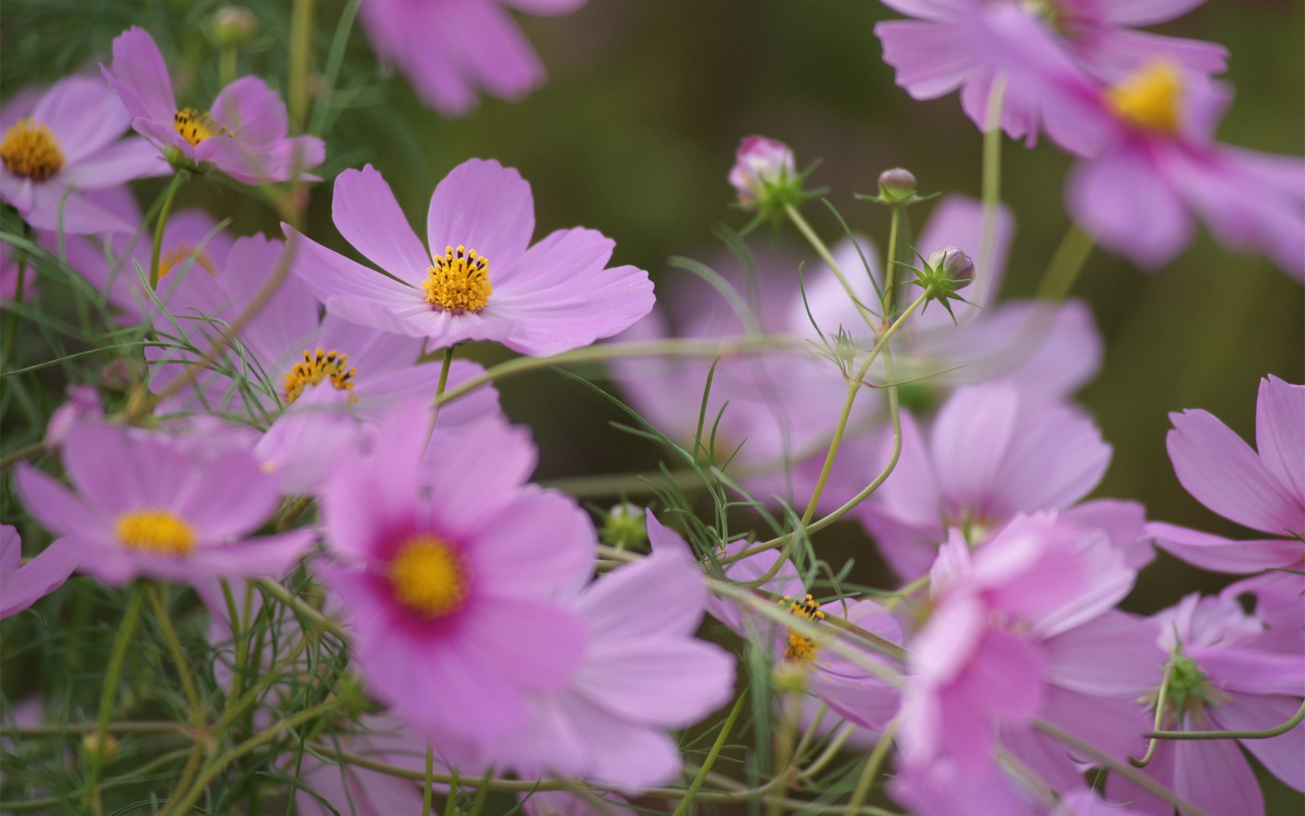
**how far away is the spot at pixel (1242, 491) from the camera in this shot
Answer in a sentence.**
Its depth is about 13.2 inches.

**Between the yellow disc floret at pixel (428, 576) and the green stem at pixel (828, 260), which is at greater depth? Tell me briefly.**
The green stem, I'd say.

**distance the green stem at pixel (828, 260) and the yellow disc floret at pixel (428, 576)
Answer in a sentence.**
They're about 4.7 inches apart.

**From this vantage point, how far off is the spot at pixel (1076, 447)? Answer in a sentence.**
It's 15.2 inches away.

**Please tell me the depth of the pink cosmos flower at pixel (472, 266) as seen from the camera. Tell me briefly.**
Close to 12.9 inches.

